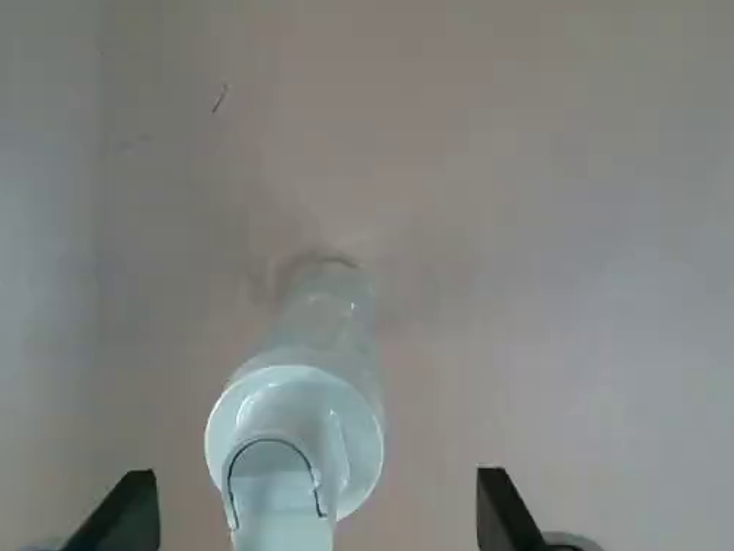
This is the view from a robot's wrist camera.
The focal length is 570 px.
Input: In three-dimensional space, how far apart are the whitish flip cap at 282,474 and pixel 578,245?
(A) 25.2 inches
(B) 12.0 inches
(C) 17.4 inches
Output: B
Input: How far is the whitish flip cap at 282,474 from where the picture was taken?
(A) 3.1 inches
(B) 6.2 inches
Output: B
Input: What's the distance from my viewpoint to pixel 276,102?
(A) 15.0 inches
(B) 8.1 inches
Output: A
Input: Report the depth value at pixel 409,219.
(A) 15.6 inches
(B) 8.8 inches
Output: A
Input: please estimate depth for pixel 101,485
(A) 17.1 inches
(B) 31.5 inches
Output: A
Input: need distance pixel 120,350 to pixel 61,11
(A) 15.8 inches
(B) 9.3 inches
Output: B
